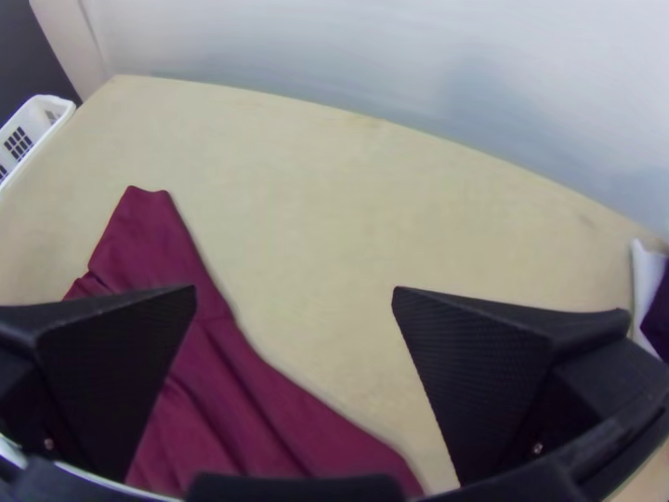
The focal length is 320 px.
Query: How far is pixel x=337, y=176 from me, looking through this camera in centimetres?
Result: 33.2 cm or so.
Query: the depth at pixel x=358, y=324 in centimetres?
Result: About 25.7 cm.
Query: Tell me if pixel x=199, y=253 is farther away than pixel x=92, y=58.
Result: no
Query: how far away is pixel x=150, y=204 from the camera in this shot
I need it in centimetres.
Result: I'd say 32.0 cm.
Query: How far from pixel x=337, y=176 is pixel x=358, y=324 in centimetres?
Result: ~15.9 cm
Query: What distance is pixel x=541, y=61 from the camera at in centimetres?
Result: 30.1 cm.
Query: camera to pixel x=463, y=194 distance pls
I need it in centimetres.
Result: Roughly 31.4 cm.
